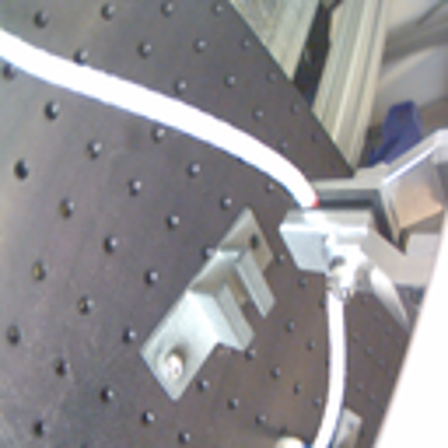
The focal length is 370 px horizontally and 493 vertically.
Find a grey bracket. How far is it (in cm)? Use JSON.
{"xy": [208, 316], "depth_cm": 18.9}
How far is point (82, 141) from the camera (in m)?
0.162
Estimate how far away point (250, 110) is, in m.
0.221
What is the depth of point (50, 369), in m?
0.150
